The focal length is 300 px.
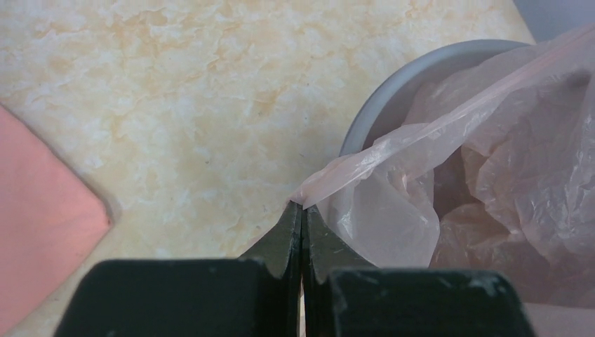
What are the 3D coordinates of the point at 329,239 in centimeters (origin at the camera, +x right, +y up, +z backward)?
(0.8, -2.2, -9.5)

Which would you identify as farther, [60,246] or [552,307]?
[60,246]

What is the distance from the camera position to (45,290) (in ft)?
1.068

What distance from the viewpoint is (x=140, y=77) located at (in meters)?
0.407

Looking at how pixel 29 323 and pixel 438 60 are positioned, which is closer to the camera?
pixel 438 60

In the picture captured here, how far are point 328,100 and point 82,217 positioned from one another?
35.0 cm

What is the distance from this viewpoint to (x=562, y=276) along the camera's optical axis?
8.45 inches

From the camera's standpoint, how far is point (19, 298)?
318 millimetres

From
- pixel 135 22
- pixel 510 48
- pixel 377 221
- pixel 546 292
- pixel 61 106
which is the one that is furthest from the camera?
pixel 135 22

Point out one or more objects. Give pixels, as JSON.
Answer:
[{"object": "trash bag", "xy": [492, 161]}]

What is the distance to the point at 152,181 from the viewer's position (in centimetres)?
38.3

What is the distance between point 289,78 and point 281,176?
0.492 ft

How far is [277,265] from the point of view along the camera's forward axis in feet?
0.242

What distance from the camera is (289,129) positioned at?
0.436 meters

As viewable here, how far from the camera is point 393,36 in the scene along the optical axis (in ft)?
1.674

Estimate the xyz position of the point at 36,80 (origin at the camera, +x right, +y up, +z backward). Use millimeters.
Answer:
(-336, 111, -378)

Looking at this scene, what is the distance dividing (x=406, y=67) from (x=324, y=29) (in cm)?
35.5
